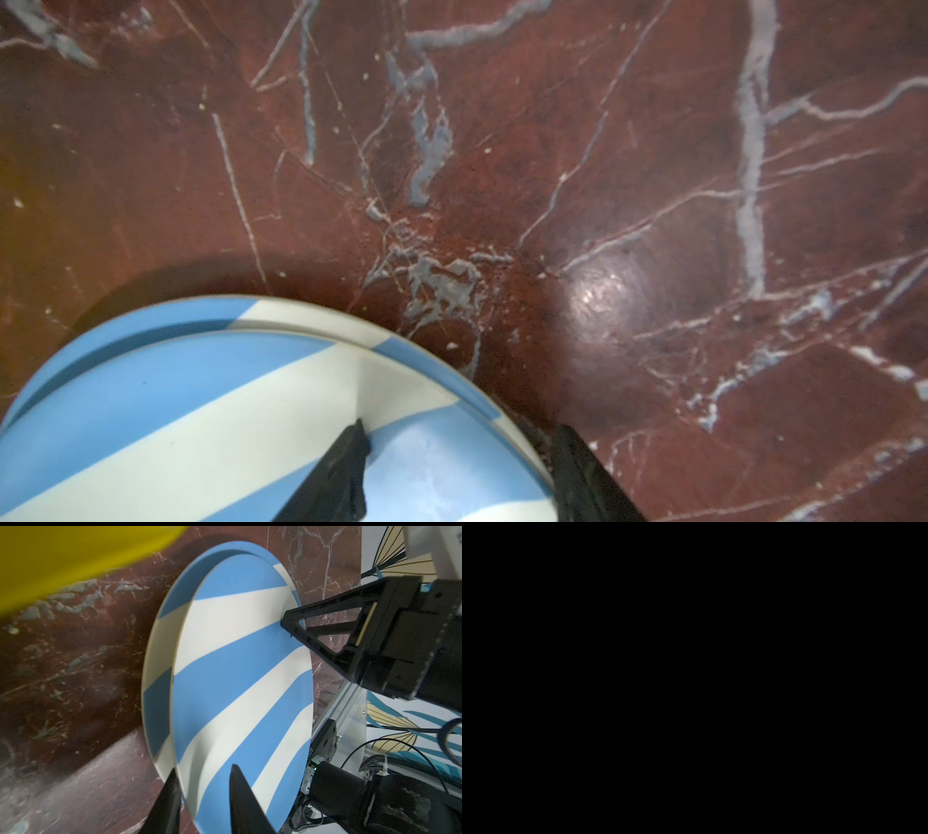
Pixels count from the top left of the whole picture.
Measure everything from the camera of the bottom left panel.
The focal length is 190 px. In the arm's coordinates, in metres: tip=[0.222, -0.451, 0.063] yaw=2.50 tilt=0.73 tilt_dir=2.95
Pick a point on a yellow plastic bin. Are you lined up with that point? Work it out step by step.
Yellow plastic bin: pixel (23, 539)
Where the gripper would land, going straight down: (160, 733)
Error right in the picture ≈ -0.056 m
Error up in the picture ≈ 0.098 m
Picture right, in the arm's axes = (cos(yaw), sin(yaw)) = (cos(2.50), sin(2.50)) = (-0.801, 0.598)
Picture up, in the arm's axes = (-sin(yaw), cos(yaw)) = (-0.598, -0.801)
Move = error right * picture right + error up * picture up = -0.056 * (-0.801, 0.598) + 0.098 * (-0.598, -0.801) = (-0.014, -0.112) m
New position = tip + move = (0.222, -0.451) + (-0.014, -0.112) = (0.208, -0.563) m
Length of the move = sqrt((-0.014)^2 + (-0.112)^2) = 0.113 m
Lined up (within 0.02 m)? 0.113 >= 0.02, so no
